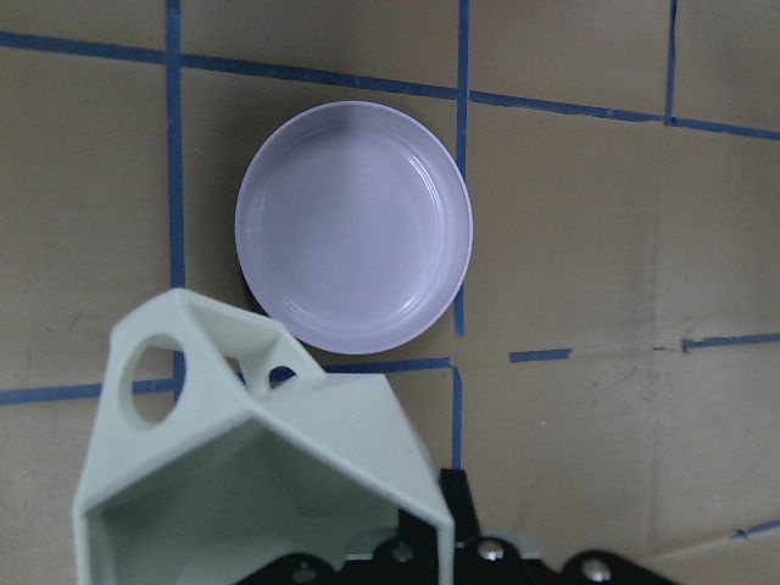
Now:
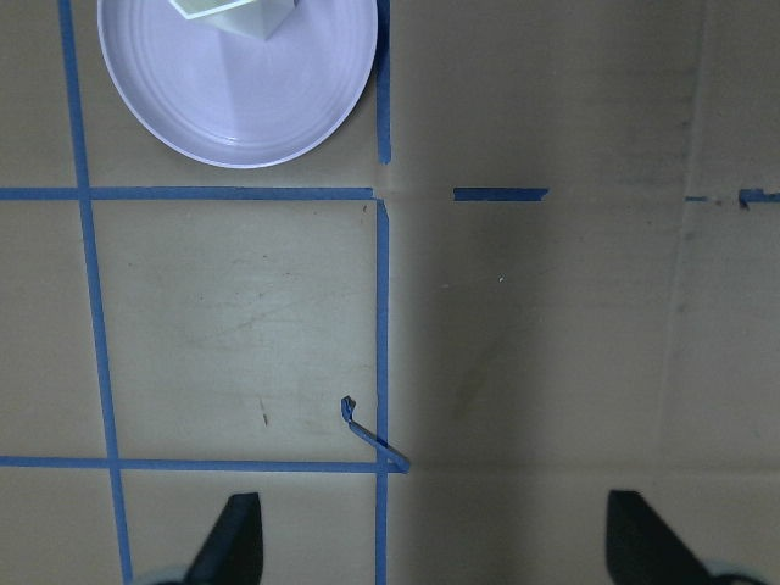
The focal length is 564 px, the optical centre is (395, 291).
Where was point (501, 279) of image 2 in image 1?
[542, 423]
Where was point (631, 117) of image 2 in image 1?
[621, 293]
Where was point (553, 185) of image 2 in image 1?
[575, 346]
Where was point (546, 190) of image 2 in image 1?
[571, 350]
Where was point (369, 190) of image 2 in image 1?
[448, 360]
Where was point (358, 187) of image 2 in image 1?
[441, 357]
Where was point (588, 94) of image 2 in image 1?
[595, 278]
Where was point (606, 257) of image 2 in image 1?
[609, 397]
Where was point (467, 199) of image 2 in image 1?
[519, 360]
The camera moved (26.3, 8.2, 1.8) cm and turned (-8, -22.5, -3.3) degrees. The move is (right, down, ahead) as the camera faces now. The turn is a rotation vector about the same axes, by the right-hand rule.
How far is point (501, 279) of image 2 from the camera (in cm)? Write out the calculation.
Same point in image 1: (542, 423)
Lens distortion: small
With the camera's turn undone = (542, 423) rotated by (8, 22.5, 3.3) degrees = (805, 376)
Parallax in x = 805 − 501 = 304 px
Pixels from centre = 805 − 395 = 410 px
Depth = (focal length × move right − pixels from centre × move ahead) / parallax = (564 × 26.3 − 410 × 1.8) / 304 = (14833.2 − 738) / 304 = 14095.2 / 304 = 46.4 cm
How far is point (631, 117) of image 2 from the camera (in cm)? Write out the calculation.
Same point in image 1: (621, 293)
Lens distortion: small
With the camera's turn undone = (621, 293) rotated by (8, 22.5, 3.3) degrees = (952, 226)
Parallax in x = 952 − 631 = 321 px
Pixels from centre = 952 − 395 = 557 px
Depth = (focal length × move right − pixels from centre × move ahead) / parallax = (564 × 26.3 − 557 × 1.8) / 321 = (14833.2 − 1002.6) / 321 = 13830.6 / 321 = 43.1 cm
